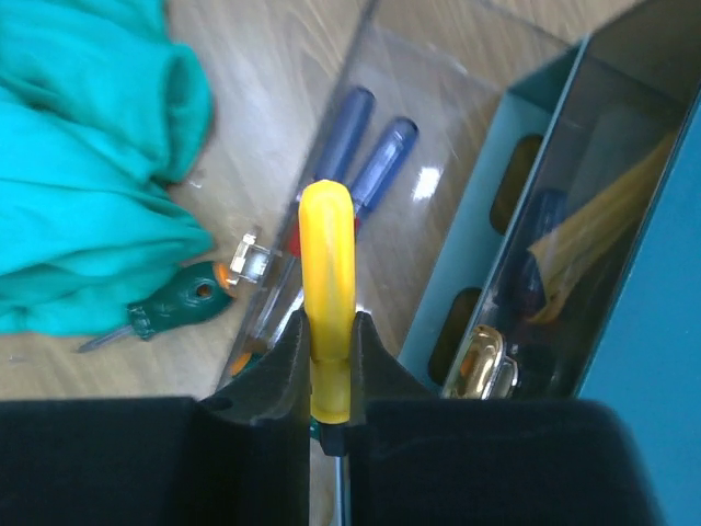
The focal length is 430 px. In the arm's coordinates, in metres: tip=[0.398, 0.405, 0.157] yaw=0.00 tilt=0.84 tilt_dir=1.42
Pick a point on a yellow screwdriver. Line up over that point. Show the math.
Yellow screwdriver: pixel (326, 216)
Going straight down, the gripper lands at: (335, 322)
Error right in the image: about -0.005 m
Error up in the image: about 0.034 m
Image right, in the arm's axes = (cos(yaw), sin(yaw)) = (cos(0.00), sin(0.00)) = (1.000, 0.000)
Image up, in the arm's axes = (-sin(yaw), cos(yaw)) = (0.000, 1.000)
Move = error right * image right + error up * image up = -0.005 * (1.000, 0.000) + 0.034 * (0.000, 1.000) = (-0.005, 0.034) m
Goal = tip + move = (0.398, 0.405) + (-0.005, 0.034) = (0.393, 0.439) m
Distance to move = sqrt((-0.005)^2 + 0.034^2) = 0.034 m
Lined up already (within 0.02 m)? 0.034 >= 0.02, so no
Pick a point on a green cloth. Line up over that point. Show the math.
Green cloth: pixel (105, 101)
Going straight down, the gripper lands at: (335, 322)
Error right in the image: about -0.108 m
Error up in the image: about 0.103 m
Image right, in the arm's axes = (cos(yaw), sin(yaw)) = (cos(0.00), sin(0.00)) = (1.000, 0.000)
Image up, in the arm's axes = (-sin(yaw), cos(yaw)) = (0.000, 1.000)
Move = error right * image right + error up * image up = -0.108 * (1.000, 0.000) + 0.103 * (0.000, 1.000) = (-0.108, 0.103) m
Goal = tip + move = (0.398, 0.405) + (-0.108, 0.103) = (0.290, 0.508) m
Distance to move = sqrt((-0.108)^2 + 0.103^2) = 0.149 m
Lined up already (within 0.02 m)? 0.149 >= 0.02, so no
